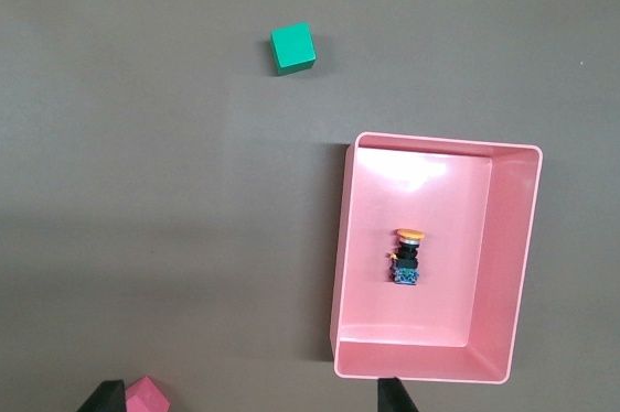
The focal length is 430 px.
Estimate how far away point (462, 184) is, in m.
0.641
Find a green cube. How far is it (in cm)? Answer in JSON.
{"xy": [291, 41], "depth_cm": 55.9}
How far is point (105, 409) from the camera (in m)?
0.131
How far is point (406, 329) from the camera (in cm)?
67.0
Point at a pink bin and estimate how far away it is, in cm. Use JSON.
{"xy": [446, 327], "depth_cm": 67.1}
